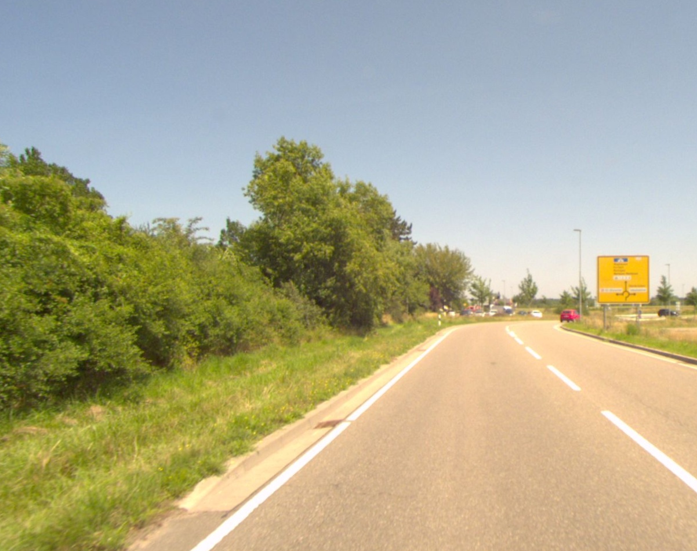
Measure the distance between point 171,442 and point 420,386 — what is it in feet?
18.2

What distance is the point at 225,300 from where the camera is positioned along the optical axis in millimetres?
16319

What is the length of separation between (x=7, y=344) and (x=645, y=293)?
102 ft

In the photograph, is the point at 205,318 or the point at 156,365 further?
the point at 205,318

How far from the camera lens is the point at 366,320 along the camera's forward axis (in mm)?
31868

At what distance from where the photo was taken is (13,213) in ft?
35.6

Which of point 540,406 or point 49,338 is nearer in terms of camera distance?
point 540,406

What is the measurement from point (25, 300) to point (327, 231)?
65.2ft

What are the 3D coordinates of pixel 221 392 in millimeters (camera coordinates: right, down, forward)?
(-2188, 2181, 10379)

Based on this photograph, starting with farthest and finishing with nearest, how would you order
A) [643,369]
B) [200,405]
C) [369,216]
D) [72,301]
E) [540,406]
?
[369,216] → [643,369] → [72,301] → [200,405] → [540,406]

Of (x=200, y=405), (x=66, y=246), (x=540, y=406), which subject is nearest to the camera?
(x=540, y=406)

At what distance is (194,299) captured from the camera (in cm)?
1461

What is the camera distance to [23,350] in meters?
8.18

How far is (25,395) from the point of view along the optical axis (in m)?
8.20

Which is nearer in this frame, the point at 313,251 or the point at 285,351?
the point at 285,351

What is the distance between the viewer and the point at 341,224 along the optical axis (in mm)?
28118

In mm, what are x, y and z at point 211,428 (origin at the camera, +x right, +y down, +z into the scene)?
(-1753, 2102, 7665)

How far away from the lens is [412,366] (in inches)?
590

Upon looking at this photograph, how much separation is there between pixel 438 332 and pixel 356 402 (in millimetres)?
21152

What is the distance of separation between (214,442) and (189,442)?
0.96 ft

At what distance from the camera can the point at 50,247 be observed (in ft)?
31.2

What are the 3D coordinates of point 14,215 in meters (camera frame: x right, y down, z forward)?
(-5.49, -0.96, 10.83)

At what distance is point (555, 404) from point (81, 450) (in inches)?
260
